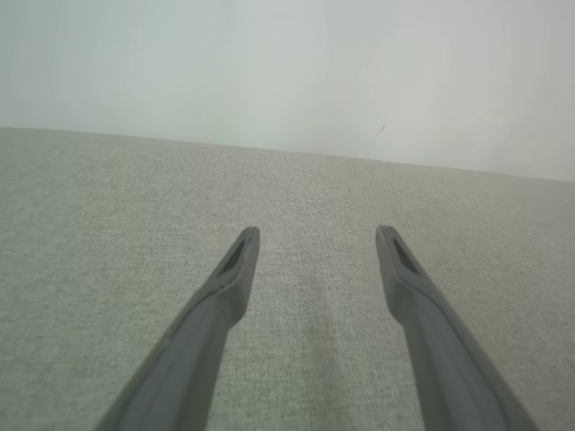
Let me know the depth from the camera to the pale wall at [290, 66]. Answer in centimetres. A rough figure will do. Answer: 45
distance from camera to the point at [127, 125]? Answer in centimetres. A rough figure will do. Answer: 48
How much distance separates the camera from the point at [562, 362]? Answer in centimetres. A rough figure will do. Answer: 14
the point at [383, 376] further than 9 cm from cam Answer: Yep.
